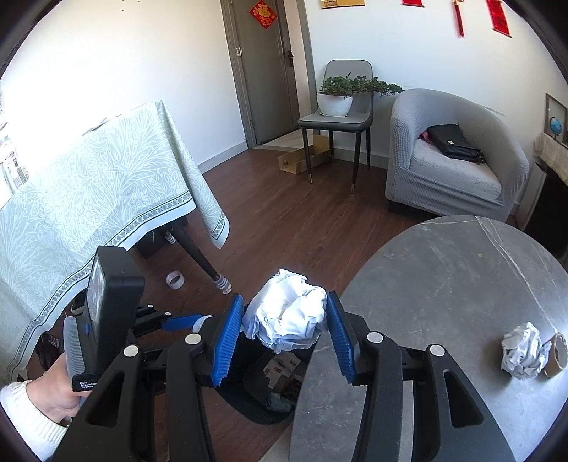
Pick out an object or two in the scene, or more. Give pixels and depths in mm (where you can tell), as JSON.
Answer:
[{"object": "cardboard tape core", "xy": [555, 349]}, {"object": "crumpled white paper ball", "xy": [287, 314], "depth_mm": 99}, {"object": "worktop", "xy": [443, 284], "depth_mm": 173}]

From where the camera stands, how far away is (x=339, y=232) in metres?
1.018

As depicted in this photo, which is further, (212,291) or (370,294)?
(212,291)

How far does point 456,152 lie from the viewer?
740mm

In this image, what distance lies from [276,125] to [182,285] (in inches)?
83.54

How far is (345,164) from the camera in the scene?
1.578 m

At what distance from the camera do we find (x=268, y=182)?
1500mm

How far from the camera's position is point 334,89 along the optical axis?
945 millimetres

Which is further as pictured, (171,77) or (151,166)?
(171,77)

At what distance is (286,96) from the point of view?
2217 mm

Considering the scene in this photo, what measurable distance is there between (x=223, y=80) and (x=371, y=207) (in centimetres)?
177.1

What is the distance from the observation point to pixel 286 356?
60.1cm

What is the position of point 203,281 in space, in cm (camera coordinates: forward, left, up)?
(90.1, 34.9, -18.3)

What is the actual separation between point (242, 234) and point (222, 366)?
3.475ft

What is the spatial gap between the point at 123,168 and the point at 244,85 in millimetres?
1993

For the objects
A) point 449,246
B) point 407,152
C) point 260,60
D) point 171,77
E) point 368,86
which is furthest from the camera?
point 260,60

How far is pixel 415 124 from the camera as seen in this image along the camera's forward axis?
0.811 meters

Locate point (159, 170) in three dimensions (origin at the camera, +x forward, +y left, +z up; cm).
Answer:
(41.0, 27.6, 15.4)
